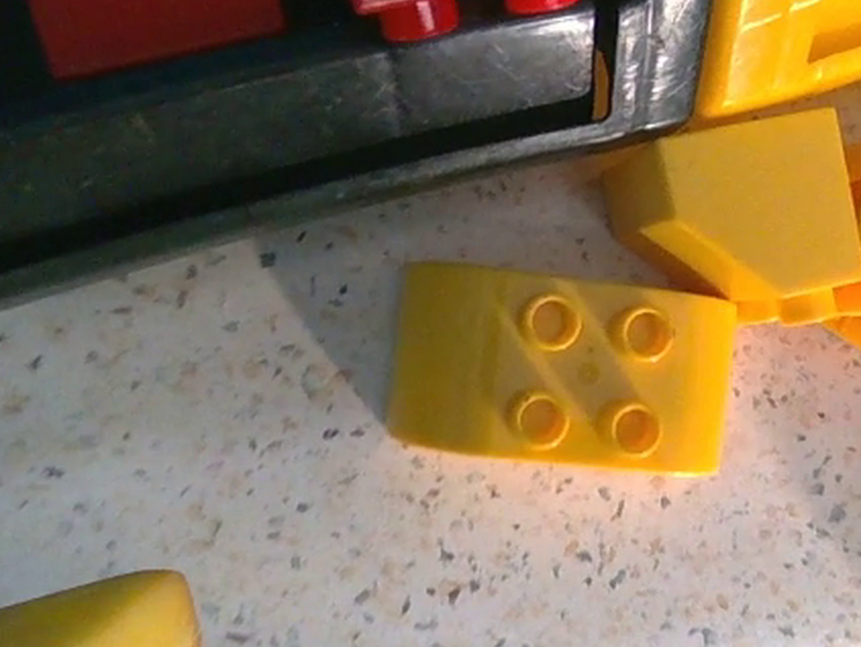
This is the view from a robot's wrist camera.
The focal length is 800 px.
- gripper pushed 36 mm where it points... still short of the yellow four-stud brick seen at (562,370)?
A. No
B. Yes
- B.
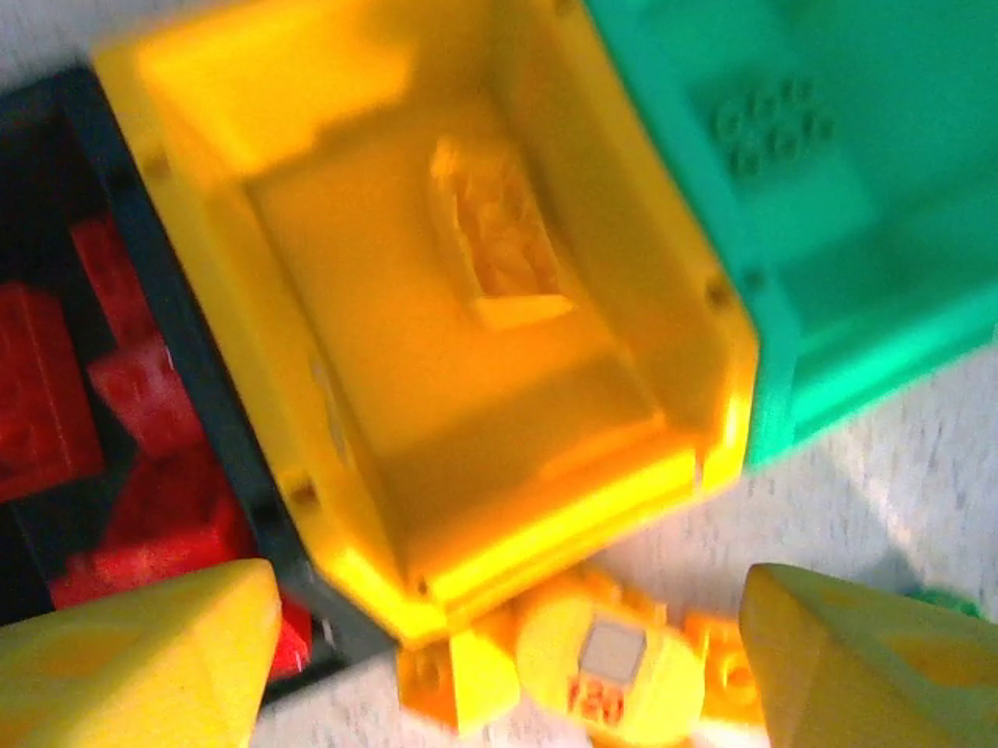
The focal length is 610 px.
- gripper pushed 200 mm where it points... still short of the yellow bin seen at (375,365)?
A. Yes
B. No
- B.
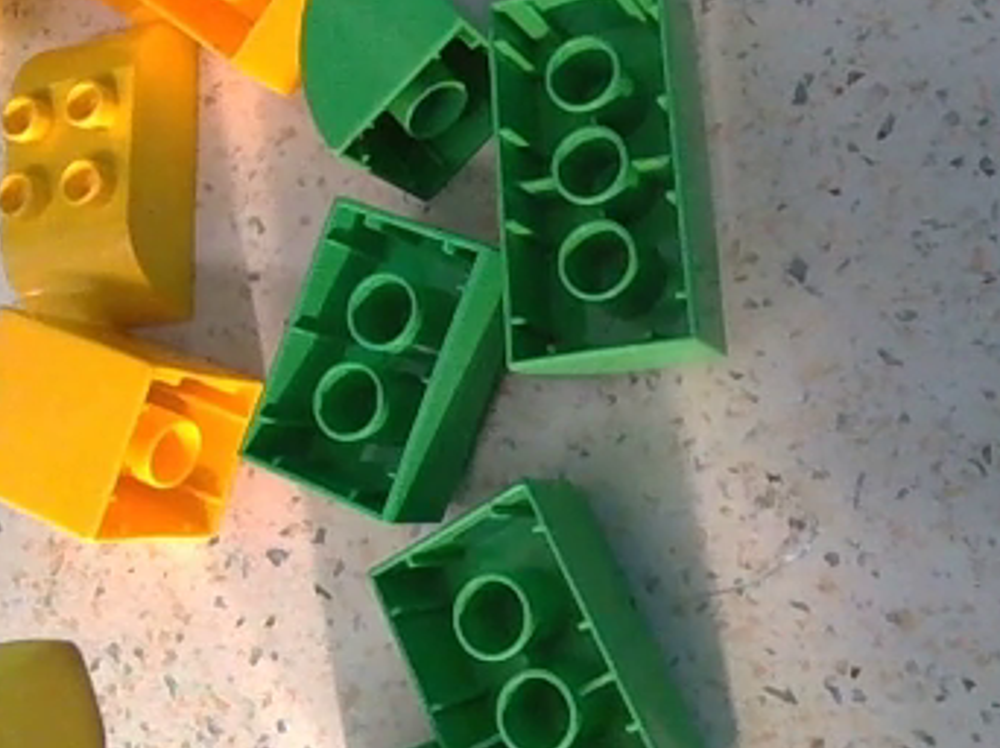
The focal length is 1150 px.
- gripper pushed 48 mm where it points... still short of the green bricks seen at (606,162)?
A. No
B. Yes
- B.
